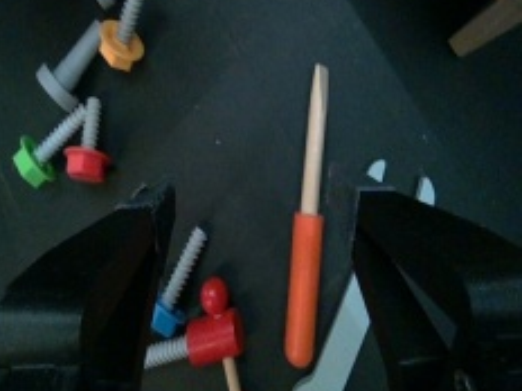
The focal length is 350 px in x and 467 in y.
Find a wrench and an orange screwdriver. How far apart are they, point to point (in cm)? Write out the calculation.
Wrench: at (347, 335), depth ≈ 23.9 cm
Orange screwdriver: at (309, 225), depth ≈ 23.9 cm
Offset in the image plane ≈ 6.3 cm
Depth offset = 23.9 - 23.9 = 0.0 cm
Total distance = sqrt(offset in the image plane^2 + depth offset^2) = sqrt(6.3^2 + 0.0^2) = 6.3 cm
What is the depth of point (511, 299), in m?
0.07
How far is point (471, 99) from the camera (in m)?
0.23
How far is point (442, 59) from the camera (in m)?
0.23
